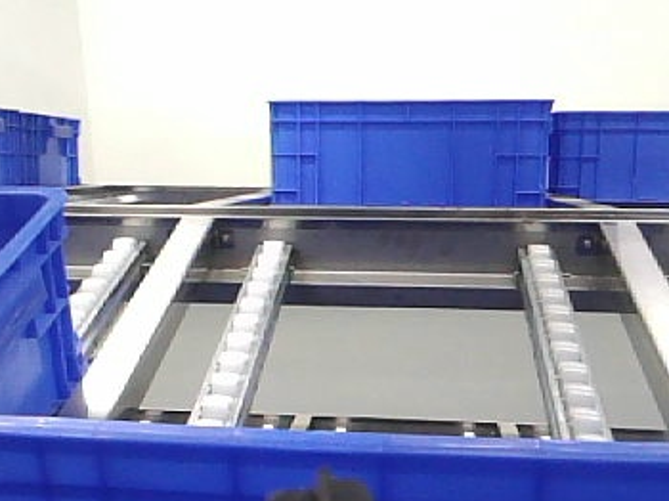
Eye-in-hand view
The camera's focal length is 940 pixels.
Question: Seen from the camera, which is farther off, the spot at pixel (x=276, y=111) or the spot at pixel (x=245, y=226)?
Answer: The spot at pixel (x=276, y=111).

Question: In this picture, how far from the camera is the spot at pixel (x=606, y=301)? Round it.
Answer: Around 101cm.

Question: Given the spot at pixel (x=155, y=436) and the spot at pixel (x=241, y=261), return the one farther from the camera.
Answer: The spot at pixel (x=241, y=261).

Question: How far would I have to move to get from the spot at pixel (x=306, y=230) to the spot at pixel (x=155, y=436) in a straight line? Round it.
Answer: Around 68cm.

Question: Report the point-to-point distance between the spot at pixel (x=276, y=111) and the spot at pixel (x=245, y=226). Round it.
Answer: Around 41cm.

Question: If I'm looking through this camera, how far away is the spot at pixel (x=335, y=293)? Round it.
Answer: Around 109cm.

